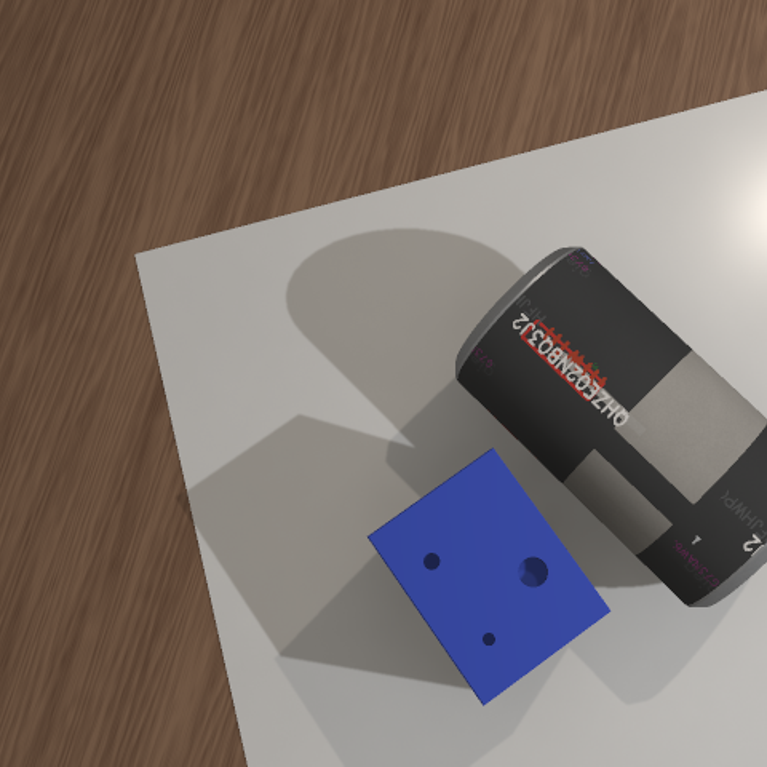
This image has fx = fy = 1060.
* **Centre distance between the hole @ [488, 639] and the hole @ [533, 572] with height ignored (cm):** 2.5
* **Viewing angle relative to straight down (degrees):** 13
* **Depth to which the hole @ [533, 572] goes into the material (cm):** 0.6
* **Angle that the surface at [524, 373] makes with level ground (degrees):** 36
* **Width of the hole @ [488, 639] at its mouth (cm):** 0.4
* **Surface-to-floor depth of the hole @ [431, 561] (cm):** 0.7
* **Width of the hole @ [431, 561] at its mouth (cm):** 0.5
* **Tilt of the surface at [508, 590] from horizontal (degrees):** 0
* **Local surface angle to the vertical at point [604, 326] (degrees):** 72
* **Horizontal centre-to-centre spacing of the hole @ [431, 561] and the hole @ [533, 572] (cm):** 3.3
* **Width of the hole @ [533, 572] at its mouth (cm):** 1.0
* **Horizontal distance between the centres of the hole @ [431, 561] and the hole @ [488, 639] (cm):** 3.1
